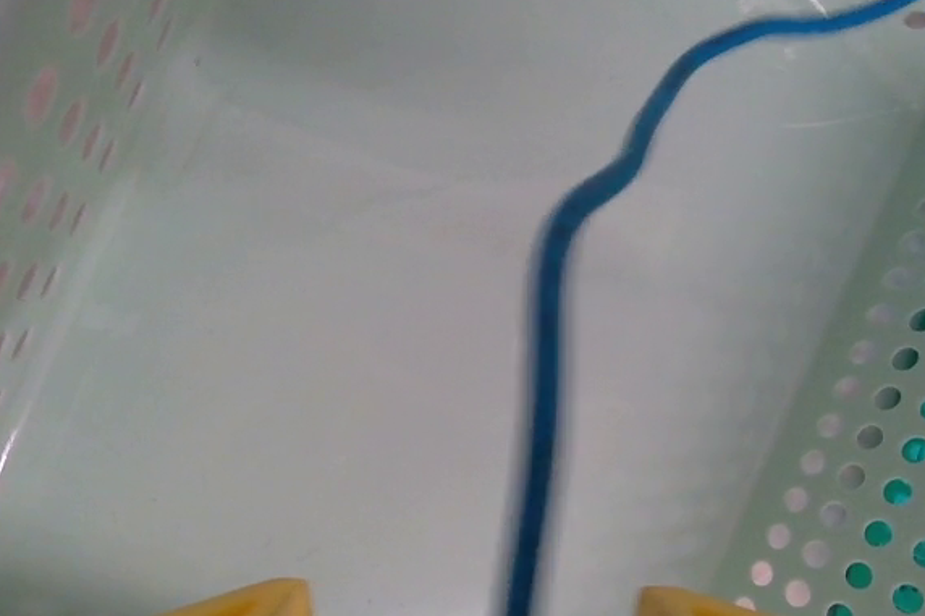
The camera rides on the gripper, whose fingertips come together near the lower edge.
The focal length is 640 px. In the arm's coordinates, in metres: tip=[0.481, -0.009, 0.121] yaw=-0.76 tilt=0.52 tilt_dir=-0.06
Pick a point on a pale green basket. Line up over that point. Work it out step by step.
Pale green basket: at (254, 312)
Spot straight below the gripper: (335, 456)
Offset right in the picture ≈ -0.022 m
Offset up in the picture ≈ 0.042 m
Picture right, in the arm's axes = (cos(yaw), sin(yaw)) = (cos(-0.76), sin(-0.76)) = (0.725, -0.689)
Picture up, in the arm's axes = (-sin(yaw), cos(yaw)) = (0.689, 0.725)
Move = offset right · picture right + offset up · picture up = -0.022 · (0.725, -0.689) + 0.042 · (0.689, 0.725) = (0.013, 0.046) m
Goal = tip + move = (0.481, -0.009) + (0.013, 0.046) = (0.494, 0.037) m
Length of the move = √(0.013² + 0.046²) = 0.048 m
Lined up already (within 0.02 m)? 0.048 ≥ 0.02, so no
